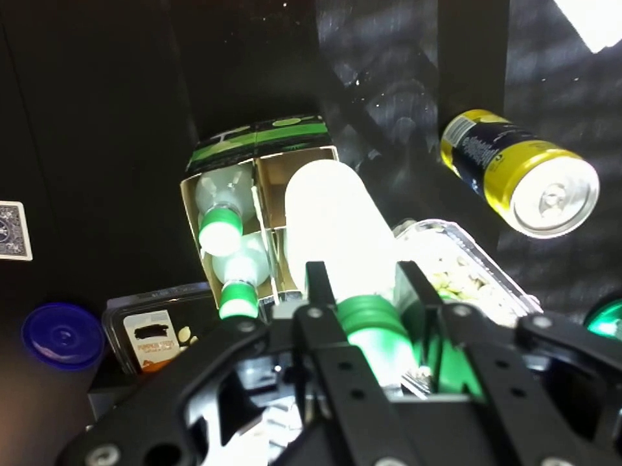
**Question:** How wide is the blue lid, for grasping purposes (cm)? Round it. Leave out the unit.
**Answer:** 9

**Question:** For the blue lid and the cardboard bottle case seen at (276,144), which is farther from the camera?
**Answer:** blue lid

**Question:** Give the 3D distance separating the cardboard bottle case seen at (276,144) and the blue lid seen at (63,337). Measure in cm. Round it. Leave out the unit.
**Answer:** 34

